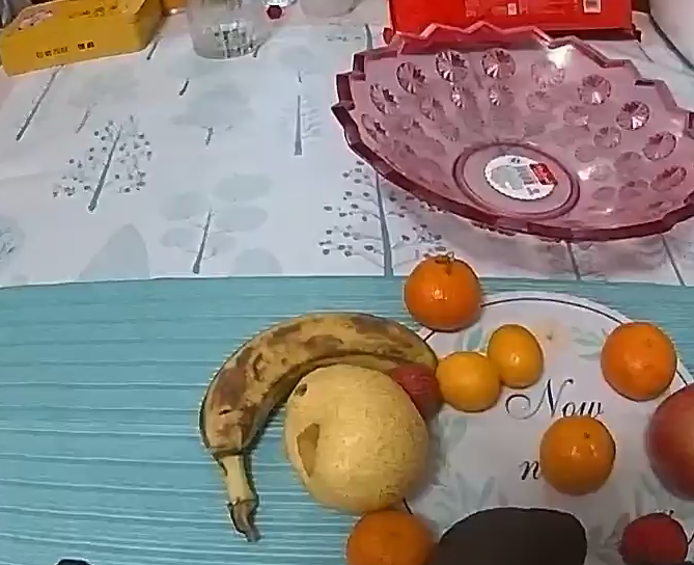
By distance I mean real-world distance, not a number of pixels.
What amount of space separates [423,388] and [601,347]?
0.13m

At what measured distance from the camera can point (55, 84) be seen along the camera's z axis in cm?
63.0

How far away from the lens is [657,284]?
411mm

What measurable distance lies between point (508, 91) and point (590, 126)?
7.6cm

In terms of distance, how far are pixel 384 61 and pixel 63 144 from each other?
297mm

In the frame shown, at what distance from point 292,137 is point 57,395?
28.1 centimetres

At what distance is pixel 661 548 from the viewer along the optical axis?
0.26 metres

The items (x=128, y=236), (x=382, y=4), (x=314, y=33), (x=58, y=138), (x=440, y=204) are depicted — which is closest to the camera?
(x=440, y=204)

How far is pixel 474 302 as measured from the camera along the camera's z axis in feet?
1.21

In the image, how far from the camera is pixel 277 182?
0.49 m

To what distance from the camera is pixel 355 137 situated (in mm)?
404

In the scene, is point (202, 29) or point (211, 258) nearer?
point (211, 258)

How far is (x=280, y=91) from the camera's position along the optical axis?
1.896 ft

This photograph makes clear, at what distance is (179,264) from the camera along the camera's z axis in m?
0.43

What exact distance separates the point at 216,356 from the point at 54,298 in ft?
0.45

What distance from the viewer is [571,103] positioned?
0.51 metres

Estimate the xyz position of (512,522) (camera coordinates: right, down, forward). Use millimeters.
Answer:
(73, 103, 257)

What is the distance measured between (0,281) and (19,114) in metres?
0.26

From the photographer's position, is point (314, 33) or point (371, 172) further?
point (314, 33)

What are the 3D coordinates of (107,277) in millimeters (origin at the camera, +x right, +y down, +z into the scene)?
(-167, -7, 424)

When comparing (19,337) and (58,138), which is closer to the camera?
(19,337)

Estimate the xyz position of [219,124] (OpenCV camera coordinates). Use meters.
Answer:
(-0.112, -0.141, 0.545)

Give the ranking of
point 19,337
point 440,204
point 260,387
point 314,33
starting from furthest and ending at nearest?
point 314,33 > point 19,337 > point 440,204 > point 260,387
